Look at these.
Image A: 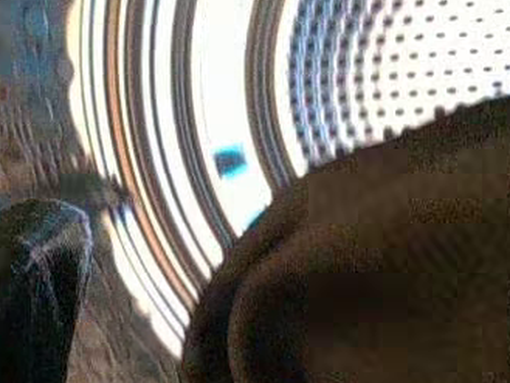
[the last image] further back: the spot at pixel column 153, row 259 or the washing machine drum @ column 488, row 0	spot at pixel column 153, row 259
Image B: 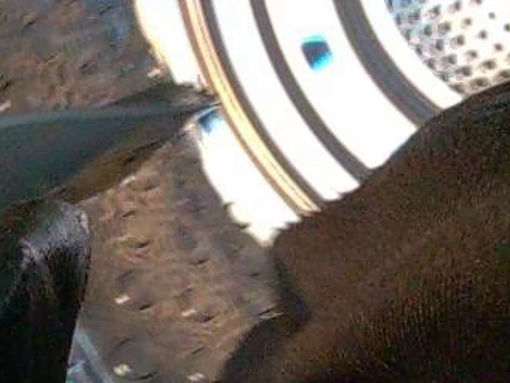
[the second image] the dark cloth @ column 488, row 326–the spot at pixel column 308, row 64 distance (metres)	0.428
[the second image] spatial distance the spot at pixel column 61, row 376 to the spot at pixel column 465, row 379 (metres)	0.051
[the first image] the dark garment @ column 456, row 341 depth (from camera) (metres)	0.074
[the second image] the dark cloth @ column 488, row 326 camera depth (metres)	0.073
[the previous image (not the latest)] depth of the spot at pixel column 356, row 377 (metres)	0.082
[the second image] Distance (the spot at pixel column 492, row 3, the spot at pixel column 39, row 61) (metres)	0.304
